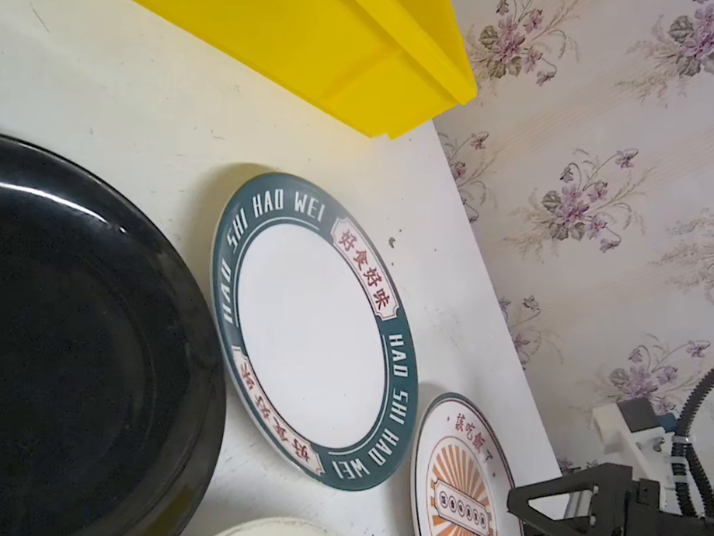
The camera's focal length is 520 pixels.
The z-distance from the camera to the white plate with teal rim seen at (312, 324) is 31.6 cm.
